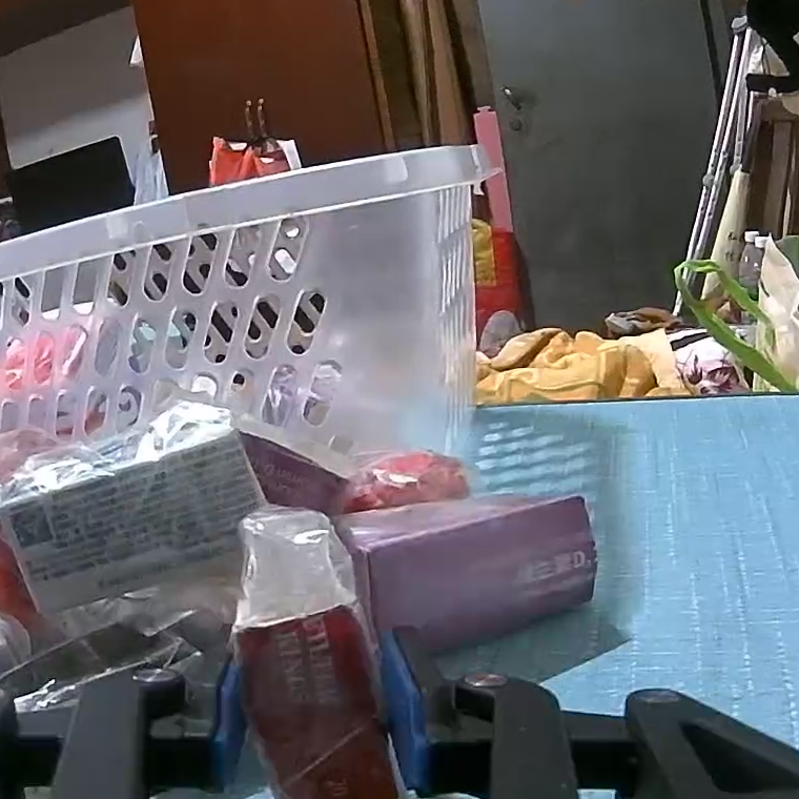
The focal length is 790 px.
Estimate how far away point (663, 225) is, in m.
2.312
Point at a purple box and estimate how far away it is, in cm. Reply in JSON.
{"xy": [468, 571], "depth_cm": 19.9}
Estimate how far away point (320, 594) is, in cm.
12.2
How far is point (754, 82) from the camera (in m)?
1.077
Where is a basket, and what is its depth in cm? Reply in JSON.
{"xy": [304, 300], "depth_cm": 25.8}
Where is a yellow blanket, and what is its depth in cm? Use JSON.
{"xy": [614, 376], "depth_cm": 97.8}
